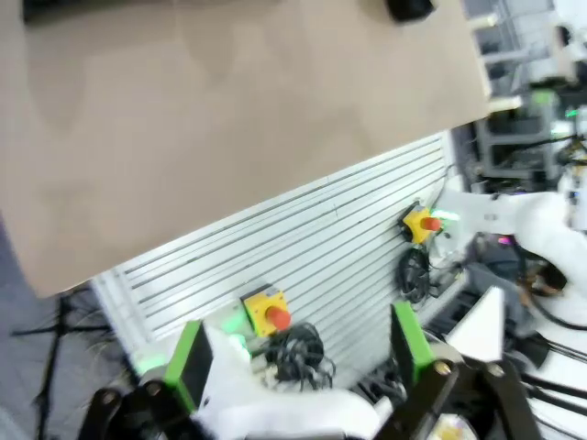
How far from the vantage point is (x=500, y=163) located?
238.0 centimetres

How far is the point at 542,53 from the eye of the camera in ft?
5.647

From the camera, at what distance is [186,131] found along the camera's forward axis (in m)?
0.432

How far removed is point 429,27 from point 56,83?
0.820 m

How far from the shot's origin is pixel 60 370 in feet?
3.421

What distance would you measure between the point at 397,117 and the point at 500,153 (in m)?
2.251

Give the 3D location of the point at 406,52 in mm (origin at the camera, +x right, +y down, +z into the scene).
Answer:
(249, -391, 658)

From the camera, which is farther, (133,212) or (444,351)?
(133,212)

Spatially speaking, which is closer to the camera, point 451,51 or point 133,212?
point 133,212

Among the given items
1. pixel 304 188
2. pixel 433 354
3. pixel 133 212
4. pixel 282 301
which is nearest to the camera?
pixel 433 354

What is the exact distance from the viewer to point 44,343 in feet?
3.370

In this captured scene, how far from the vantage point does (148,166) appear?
1.341 feet

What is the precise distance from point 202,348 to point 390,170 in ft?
2.627

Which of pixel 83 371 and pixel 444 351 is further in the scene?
pixel 83 371

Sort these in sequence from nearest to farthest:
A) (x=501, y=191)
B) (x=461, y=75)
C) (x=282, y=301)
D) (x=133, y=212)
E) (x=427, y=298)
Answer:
(x=133, y=212) → (x=282, y=301) → (x=461, y=75) → (x=427, y=298) → (x=501, y=191)

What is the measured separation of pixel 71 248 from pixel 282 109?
375mm

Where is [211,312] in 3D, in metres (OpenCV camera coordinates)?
(-0.168, 0.170, 0.624)

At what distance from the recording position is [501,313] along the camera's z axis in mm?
1205

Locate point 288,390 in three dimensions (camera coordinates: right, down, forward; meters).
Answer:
(-0.020, 0.386, 0.712)

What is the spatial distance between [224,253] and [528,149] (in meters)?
2.634

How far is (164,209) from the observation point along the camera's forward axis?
42.8 cm

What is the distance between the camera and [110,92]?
365mm

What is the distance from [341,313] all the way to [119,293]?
20.67 inches
